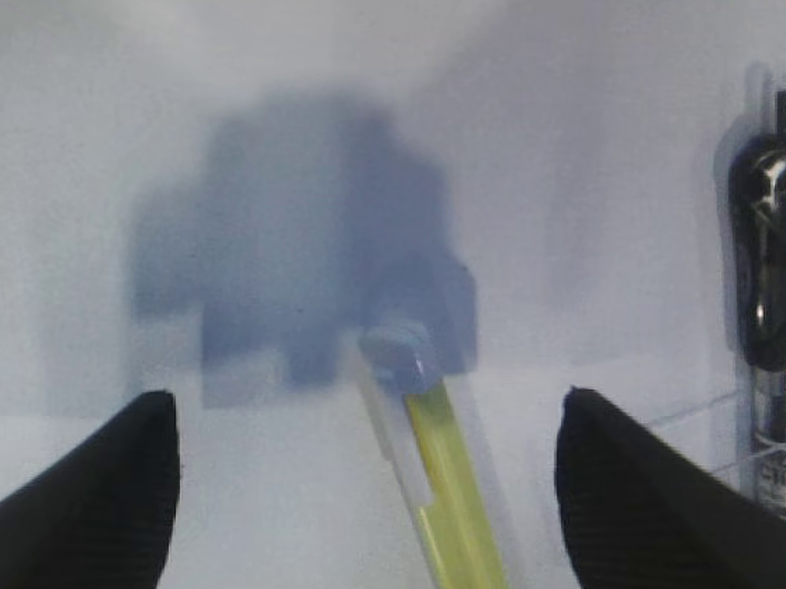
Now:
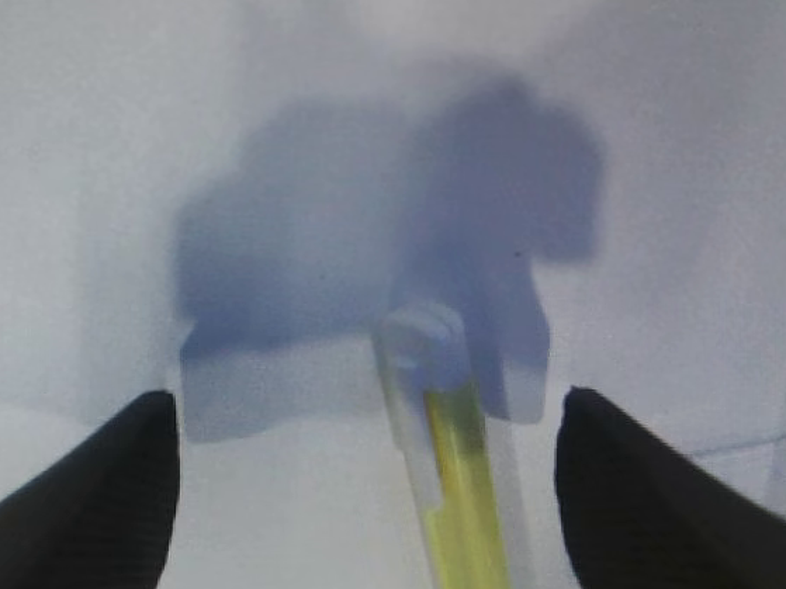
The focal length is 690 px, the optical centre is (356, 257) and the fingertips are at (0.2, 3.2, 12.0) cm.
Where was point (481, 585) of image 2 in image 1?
[478, 575]
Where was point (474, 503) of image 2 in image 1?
[461, 496]
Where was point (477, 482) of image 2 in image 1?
[460, 474]
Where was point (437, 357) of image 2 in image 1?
[411, 365]
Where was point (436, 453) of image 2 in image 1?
[421, 451]
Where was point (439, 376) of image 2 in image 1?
[415, 380]
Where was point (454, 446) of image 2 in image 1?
[436, 442]
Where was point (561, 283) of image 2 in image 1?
[504, 286]
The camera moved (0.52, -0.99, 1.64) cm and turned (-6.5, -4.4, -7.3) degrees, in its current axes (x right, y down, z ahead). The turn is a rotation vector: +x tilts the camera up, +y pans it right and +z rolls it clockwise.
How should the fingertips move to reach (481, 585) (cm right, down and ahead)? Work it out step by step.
Same point in image 1: (478, 575)
Lens distortion: small
With the camera's turn undone = (478, 575) rotated by (6.5, 4.4, 7.3) degrees = (491, 504)
Shift in y = 504 - 585 = -81 px
Pixels from centre = 504 - 257 = 247 px
Depth = (focal length * move down - pixels from centre * move ahead) / shift = (690 * (-0.99) - 247 * 1.64) / (-81) = (-683.1 - 405.08) / (-81) = -1088.18 / (-81) = 13.4 cm
Right of the camera = (x - centre x) * depth / focal length = (481 - 356) * 13.4 / 690 = 2.4 cm
Down from the camera = (y - centre y) * depth / focal length = (585 - 257) * 13.4 / 690 = 6.4 cm
From the fingertips = (right, down, depth) - fingertips = (2.4, 6.4, 13.4) - (0.2, 3.2, 12.0) = (2.2, 3.2, 1.4) cm
Is that point where the fingertips would close? no
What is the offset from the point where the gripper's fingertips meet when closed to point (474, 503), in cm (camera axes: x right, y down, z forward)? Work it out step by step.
Same point in image 1: (461, 496)
Lens distortion: small
With the camera's turn undone = (461, 496) rotated by (6.5, 4.4, 7.3) degrees = (486, 428)
Shift in y = 428 - 503 = -75 px
Pixels from centre = 428 - 257 = 171 px
Depth = (focal length * move down - pixels from centre * move ahead) / shift = (690 * (-0.99) - 171 * 1.64) / (-75) = (-683.1 - 280.44) / (-75) = -963.54 / (-75) = 12.8 cm
Right of the camera = (x - centre x) * depth / focal length = (474 - 356) * 12.8 / 690 = 2.2 cm
Down from the camera = (y - centre y) * depth / focal length = (503 - 257) * 12.8 / 690 = 4.6 cm
From the fingertips = (right, down, depth) - fingertips = (2.2, 4.6, 12.8) - (0.2, 3.2, 12.0) = (2.0, 1.4, 0.8) cm
Is that point where the fingertips would close? maybe
